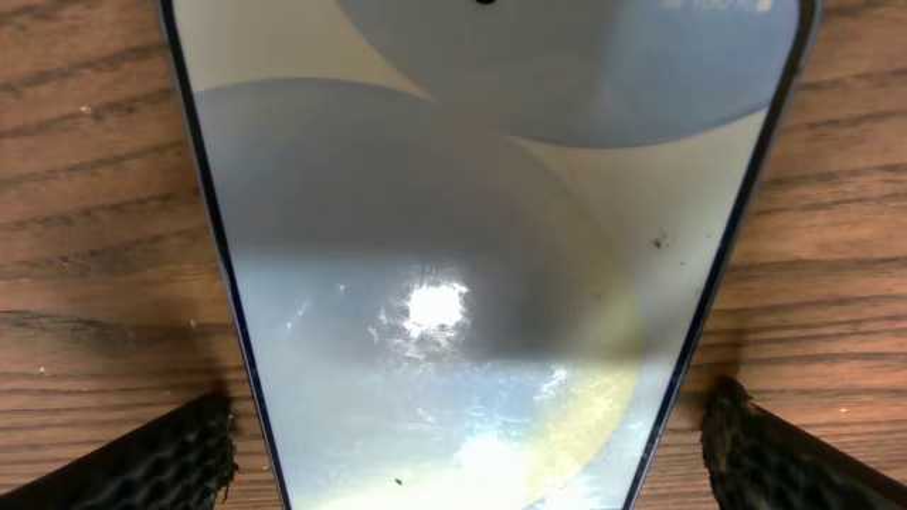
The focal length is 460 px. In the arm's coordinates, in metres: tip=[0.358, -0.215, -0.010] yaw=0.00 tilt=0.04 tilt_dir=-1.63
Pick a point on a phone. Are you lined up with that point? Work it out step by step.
Phone: at (479, 160)
Spot straight below the gripper: (449, 419)
Offset right in the picture: about 0.004 m
Offset up in the picture: about 0.055 m
Picture right, in the arm's axes = (cos(yaw), sin(yaw)) = (cos(0.00), sin(0.00)) = (1.000, 0.000)
Picture up, in the arm's axes = (-sin(yaw), cos(yaw)) = (0.000, 1.000)
Move = offset right * picture right + offset up * picture up = 0.004 * (1.000, 0.000) + 0.055 * (0.000, 1.000) = (0.004, 0.055) m
New position = tip + move = (0.358, -0.215) + (0.004, 0.055) = (0.362, -0.160) m
Distance to move = sqrt(0.004^2 + 0.055^2) = 0.055 m
Lined up (within 0.02 m)? 0.055 >= 0.02, so no
